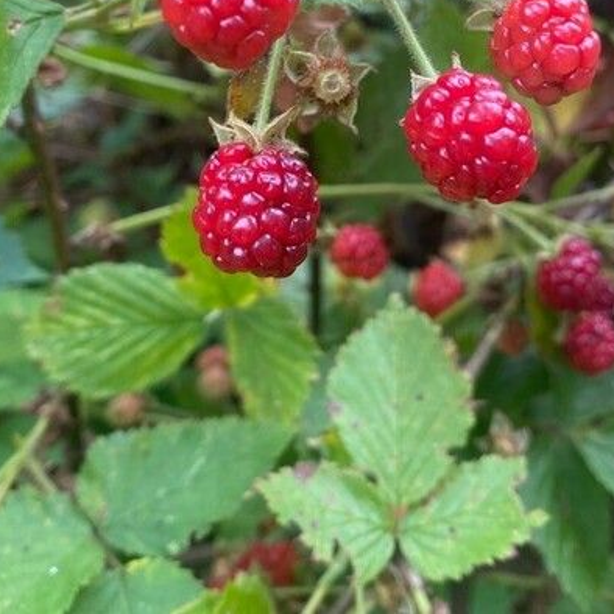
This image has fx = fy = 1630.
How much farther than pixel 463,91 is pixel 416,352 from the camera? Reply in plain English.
With pixel 463,91 set to zero depth, pixel 416,352 sits at 7.0 cm.
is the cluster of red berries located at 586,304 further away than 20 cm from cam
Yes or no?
Yes
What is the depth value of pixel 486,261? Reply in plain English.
The range from the camera to pixel 486,261 is 32.0 cm.
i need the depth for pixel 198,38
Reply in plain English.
Seen from the camera, pixel 198,38 lies at a depth of 19.3 cm.
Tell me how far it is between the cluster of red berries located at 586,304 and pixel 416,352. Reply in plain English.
A string stretched from the cluster of red berries located at 586,304 to pixel 416,352 would measure 3.0 cm.
